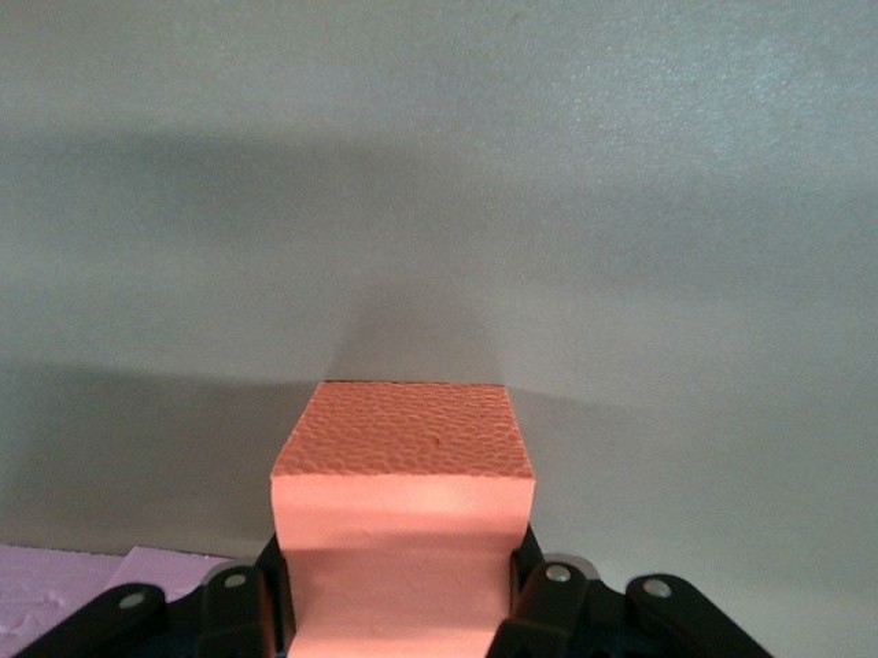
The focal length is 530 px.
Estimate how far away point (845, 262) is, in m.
0.159
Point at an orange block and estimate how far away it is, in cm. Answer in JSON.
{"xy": [404, 480], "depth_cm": 11.9}
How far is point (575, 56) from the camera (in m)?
0.141
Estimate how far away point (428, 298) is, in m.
0.163
